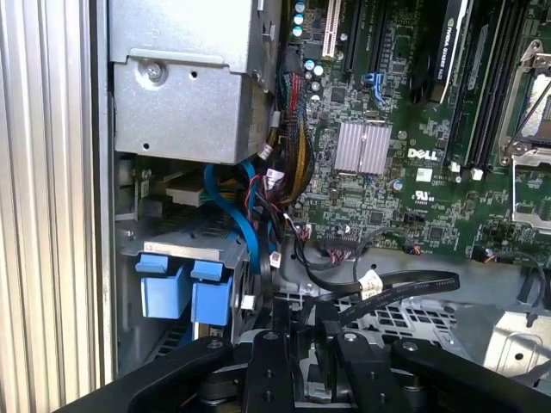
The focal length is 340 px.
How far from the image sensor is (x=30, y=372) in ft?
1.359

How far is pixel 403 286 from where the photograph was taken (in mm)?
189

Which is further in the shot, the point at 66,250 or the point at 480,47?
the point at 66,250

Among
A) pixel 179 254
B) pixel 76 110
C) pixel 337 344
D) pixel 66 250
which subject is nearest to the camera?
pixel 337 344

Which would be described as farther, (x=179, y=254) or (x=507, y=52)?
(x=507, y=52)

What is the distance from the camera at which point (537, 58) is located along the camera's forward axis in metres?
0.273

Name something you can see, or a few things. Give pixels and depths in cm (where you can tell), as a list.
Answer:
- flat black disk wire [404, 287]
- motherboard [414, 129]: 29.6 cm
- blue wire [248, 230]

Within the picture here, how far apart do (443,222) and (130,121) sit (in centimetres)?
27.8

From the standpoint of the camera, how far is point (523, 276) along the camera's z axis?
0.333m

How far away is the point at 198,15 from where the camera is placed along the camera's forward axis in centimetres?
15.3

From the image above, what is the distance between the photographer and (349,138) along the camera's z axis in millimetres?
295

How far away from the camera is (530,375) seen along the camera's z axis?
0.752 ft

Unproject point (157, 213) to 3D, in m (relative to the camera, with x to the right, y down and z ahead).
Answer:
(-0.072, 0.002, 0.205)

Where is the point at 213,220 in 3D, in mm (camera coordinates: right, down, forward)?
(-46, 8, 252)

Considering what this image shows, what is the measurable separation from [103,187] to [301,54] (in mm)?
194

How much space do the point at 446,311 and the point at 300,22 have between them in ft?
1.005

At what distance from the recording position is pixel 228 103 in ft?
0.535
